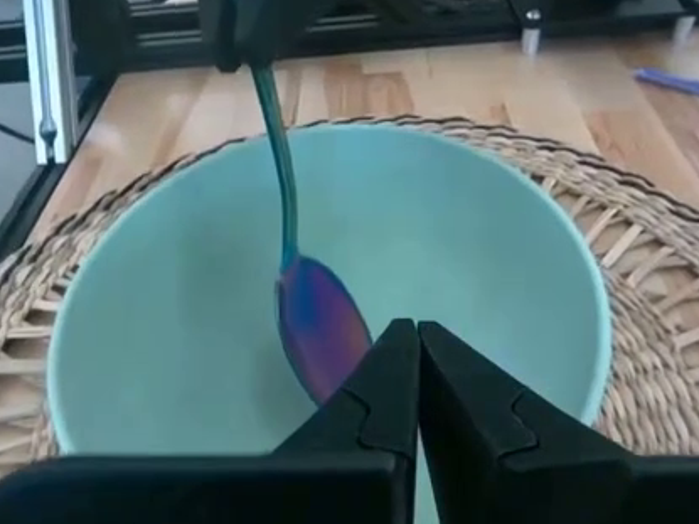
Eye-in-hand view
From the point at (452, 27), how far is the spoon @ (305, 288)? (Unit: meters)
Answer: 0.283 meters
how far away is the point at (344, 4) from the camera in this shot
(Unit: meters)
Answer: 0.422 meters
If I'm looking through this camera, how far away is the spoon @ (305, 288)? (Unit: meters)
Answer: 0.195 meters
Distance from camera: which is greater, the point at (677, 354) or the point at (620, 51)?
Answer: the point at (620, 51)
